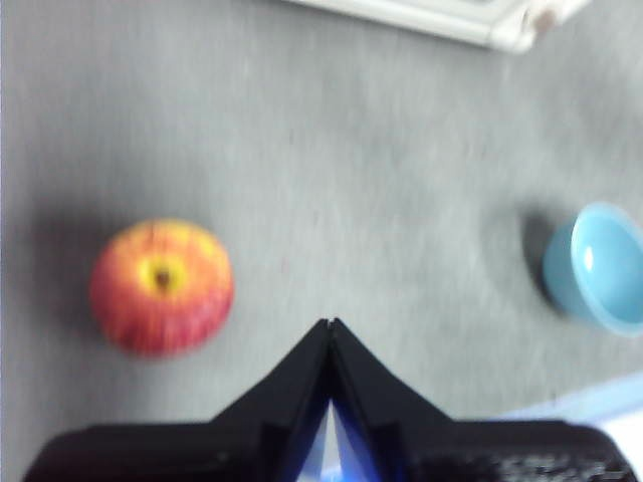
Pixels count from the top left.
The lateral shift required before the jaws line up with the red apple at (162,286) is 8.5 centimeters to the left.
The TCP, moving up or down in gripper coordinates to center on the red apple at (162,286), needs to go 3.1 centimeters down.
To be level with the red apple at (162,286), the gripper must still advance 10.3 centimeters.
